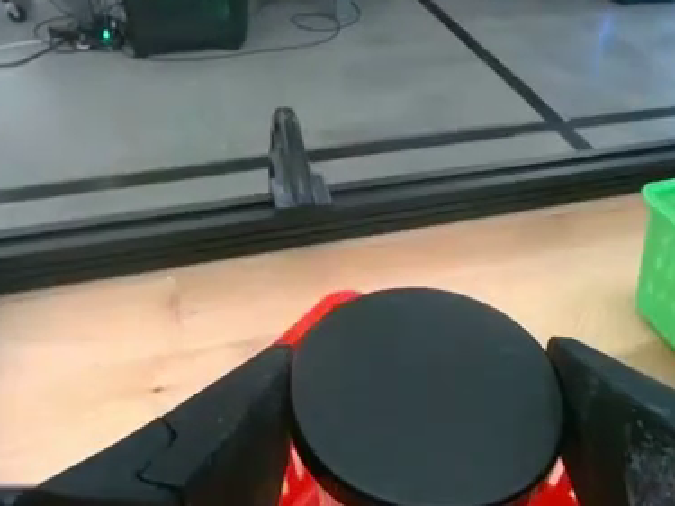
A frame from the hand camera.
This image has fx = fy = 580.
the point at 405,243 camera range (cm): 28.1
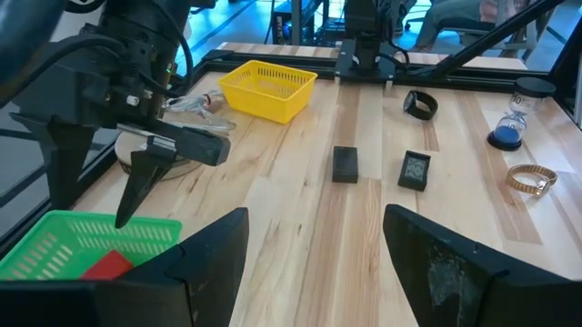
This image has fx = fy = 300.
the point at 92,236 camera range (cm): 32.0
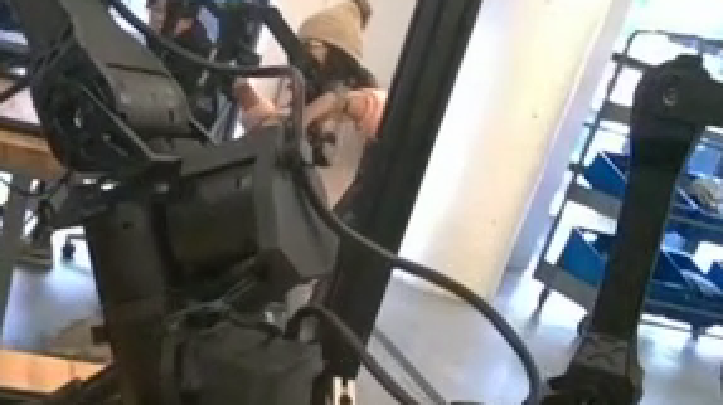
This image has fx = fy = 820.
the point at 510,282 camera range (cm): 451.1
